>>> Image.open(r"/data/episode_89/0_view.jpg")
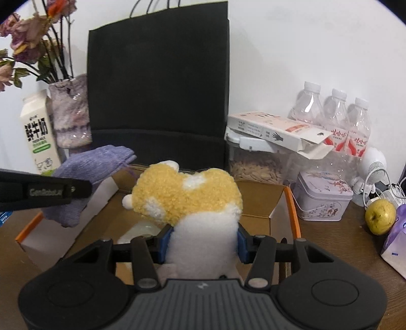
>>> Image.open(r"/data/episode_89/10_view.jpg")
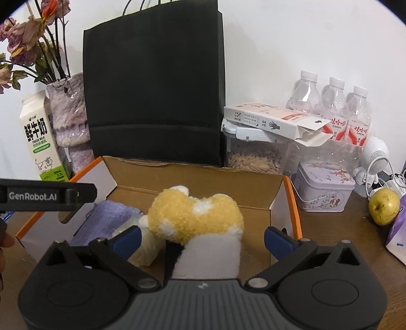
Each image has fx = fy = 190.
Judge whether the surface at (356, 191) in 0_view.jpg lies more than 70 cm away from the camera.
no
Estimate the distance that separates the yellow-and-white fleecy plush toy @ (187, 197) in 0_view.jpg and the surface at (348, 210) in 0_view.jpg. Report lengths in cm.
36.9 cm
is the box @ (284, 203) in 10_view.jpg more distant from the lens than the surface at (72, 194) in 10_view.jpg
yes
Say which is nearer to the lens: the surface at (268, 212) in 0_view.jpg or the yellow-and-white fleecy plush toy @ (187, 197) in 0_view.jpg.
the yellow-and-white fleecy plush toy @ (187, 197) in 0_view.jpg
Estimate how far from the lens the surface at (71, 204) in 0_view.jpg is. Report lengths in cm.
15.3 cm
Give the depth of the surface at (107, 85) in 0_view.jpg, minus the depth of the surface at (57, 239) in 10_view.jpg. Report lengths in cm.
4.5 cm
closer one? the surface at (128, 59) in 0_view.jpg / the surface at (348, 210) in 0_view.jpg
the surface at (128, 59) in 0_view.jpg
